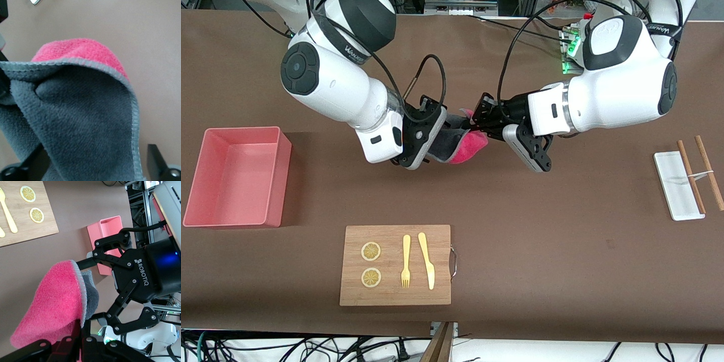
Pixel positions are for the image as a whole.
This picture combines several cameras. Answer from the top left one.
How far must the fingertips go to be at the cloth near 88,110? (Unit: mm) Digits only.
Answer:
48
